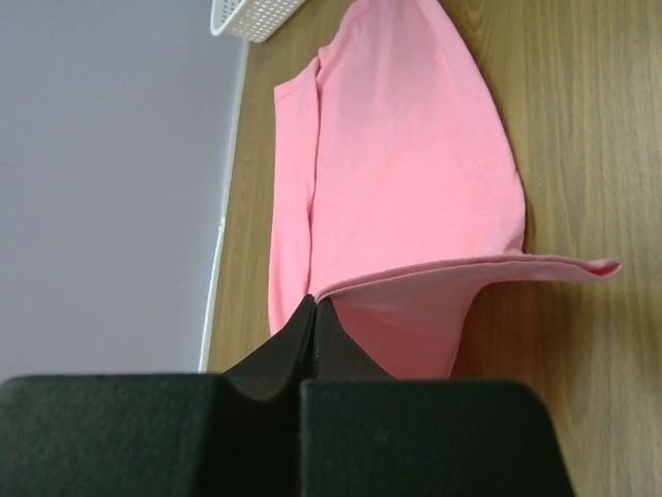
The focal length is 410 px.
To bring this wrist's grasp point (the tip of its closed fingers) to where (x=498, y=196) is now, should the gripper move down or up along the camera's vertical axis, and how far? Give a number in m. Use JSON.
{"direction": "up", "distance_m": 0.062}

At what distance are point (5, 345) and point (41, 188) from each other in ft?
0.767

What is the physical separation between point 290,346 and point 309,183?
44.9cm

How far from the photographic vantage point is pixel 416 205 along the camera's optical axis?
382 millimetres

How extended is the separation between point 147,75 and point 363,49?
44.4cm

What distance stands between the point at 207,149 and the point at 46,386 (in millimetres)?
808

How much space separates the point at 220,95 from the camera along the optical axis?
80.6 cm

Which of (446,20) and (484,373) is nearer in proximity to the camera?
(484,373)

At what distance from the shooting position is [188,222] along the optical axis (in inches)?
29.47

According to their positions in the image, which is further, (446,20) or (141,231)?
(141,231)

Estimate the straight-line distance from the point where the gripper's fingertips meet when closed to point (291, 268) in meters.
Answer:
0.381

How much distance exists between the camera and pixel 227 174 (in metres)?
0.789

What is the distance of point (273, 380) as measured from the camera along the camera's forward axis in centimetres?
7.5

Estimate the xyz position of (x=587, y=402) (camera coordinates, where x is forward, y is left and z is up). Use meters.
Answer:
(0.247, -0.156, -0.091)

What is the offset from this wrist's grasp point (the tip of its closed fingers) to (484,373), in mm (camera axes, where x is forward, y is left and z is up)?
(152, -119, -73)

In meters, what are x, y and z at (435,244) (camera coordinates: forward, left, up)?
(0.356, -0.090, 0.008)

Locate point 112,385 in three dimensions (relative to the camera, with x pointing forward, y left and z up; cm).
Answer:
(3.4, 1.9, -1.1)

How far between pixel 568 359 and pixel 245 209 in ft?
1.770

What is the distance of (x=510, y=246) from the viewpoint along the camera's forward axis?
0.973ft

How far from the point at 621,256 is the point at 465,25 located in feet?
0.830

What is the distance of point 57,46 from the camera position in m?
0.638

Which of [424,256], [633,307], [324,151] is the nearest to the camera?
[633,307]

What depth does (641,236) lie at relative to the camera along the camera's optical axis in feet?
0.783

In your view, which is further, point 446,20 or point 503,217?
point 446,20

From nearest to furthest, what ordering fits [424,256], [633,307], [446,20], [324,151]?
[633,307]
[424,256]
[446,20]
[324,151]

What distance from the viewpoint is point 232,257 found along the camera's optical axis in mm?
693

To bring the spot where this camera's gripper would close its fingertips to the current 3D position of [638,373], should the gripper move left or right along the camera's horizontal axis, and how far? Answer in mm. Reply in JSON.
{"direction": "right", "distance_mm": 180}
